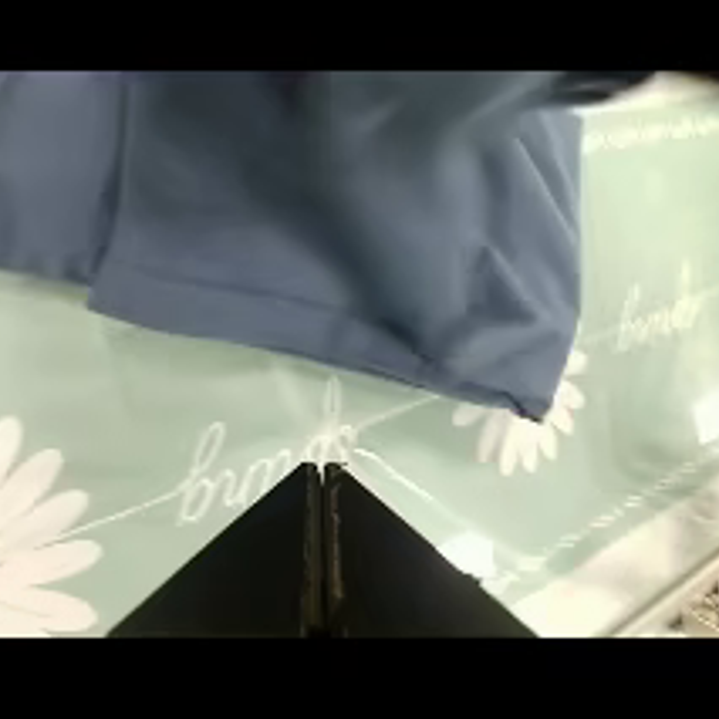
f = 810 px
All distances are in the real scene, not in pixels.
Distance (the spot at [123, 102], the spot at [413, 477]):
0.219 m
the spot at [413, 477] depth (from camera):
0.405 m
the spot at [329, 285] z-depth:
0.370 m
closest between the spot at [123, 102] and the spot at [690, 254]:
the spot at [123, 102]
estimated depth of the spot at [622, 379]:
0.517 m
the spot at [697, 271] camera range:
0.570 m
